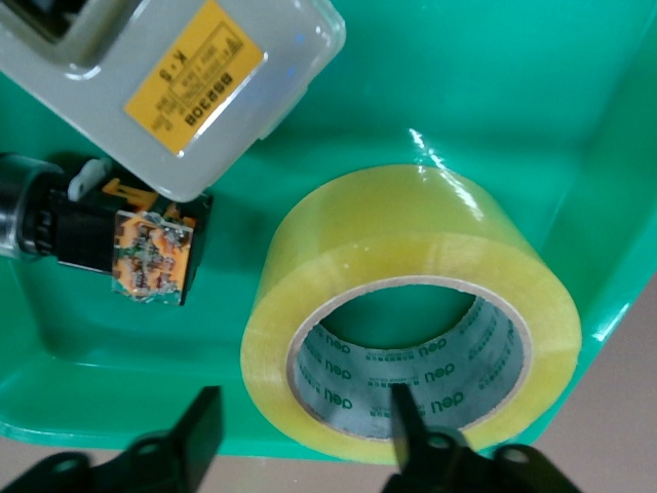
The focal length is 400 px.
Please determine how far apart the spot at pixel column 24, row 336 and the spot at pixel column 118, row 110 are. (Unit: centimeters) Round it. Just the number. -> 15
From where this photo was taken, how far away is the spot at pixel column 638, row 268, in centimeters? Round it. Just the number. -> 14
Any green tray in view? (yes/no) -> yes
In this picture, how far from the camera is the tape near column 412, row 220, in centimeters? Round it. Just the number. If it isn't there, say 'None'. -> 11
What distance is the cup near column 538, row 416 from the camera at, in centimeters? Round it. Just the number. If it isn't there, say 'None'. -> None
